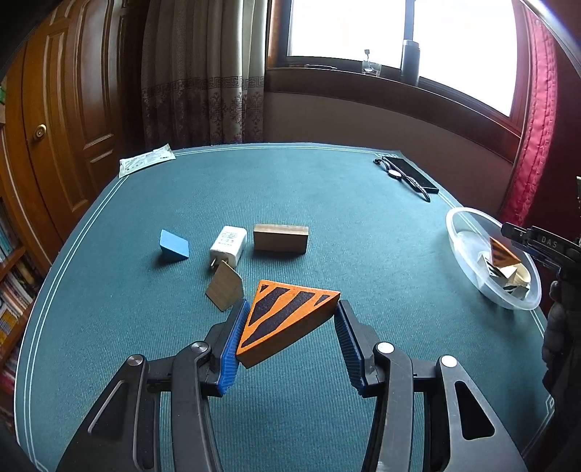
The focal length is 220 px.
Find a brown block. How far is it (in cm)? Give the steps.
Location: (280, 238)
Opposite edges: (253, 237), (307, 240)
Apparent size = √((307 − 253)² + (240 − 237)²) = 54 px
True size ≈ 5.9 cm
Depth = focal length × true size ÷ apparent size = 220 × 5.9 ÷ 54 = 24.0 cm
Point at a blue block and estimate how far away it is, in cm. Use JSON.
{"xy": [174, 245], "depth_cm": 22.9}
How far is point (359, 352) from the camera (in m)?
0.074
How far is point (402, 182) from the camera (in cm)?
43.2
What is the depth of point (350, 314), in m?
0.096
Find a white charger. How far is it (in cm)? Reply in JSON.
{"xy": [228, 245], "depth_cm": 22.6}
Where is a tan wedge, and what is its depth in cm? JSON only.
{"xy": [225, 290], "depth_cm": 19.3}
